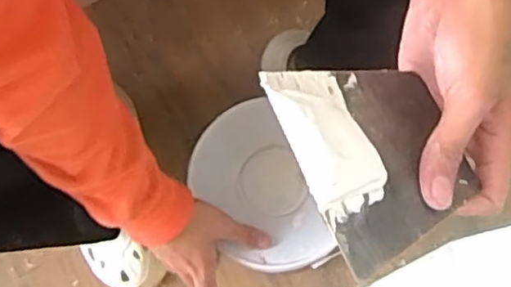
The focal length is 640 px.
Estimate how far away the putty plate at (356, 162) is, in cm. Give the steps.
Edge pixels: (262, 71), (372, 274)
Physical size ~ 11.8 cm
Apparent size = sqrt((372 - 262)**2 + (274 - 71)**2) = 231 px
Depth = focal length * physical size / apparent size = 640 * 11.8 / 231 = 32.7 cm
